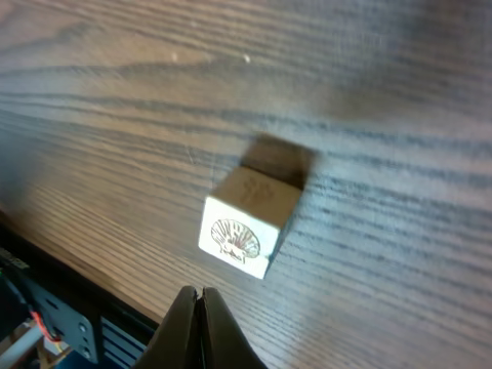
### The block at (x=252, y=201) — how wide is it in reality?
0.031 meters.

